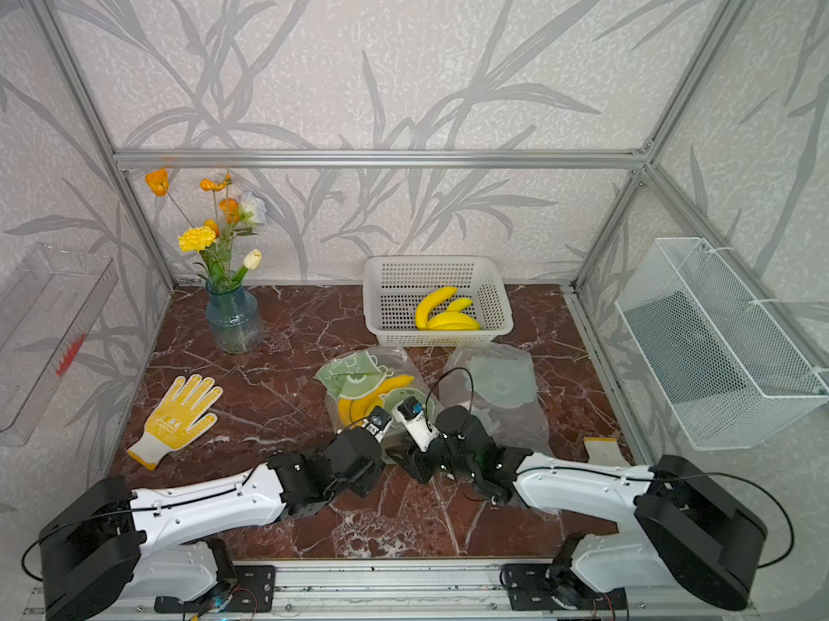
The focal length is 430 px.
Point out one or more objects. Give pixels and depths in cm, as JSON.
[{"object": "blue glass vase", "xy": [235, 320], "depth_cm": 100.3}, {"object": "yellow work glove", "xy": [181, 417], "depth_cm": 95.9}, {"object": "white wire mesh basket", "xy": [751, 390], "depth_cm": 60.0}, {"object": "white plastic basket", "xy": [396, 285], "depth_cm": 120.0}, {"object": "artificial flower bouquet", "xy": [222, 266], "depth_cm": 97.4}]
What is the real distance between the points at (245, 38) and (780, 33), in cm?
89.6
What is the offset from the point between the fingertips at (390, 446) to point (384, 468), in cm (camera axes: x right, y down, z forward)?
-2.1, -0.4, -13.5
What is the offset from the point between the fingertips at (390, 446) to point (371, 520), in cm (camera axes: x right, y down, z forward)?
-3.9, 13.5, -2.4
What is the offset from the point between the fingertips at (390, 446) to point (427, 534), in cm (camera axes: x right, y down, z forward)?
6.7, 15.5, -4.1
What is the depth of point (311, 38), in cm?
80.0
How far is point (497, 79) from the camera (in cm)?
86.2
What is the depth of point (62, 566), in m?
0.435
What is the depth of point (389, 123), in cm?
92.4
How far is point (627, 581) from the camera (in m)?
0.559
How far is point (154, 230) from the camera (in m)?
1.114
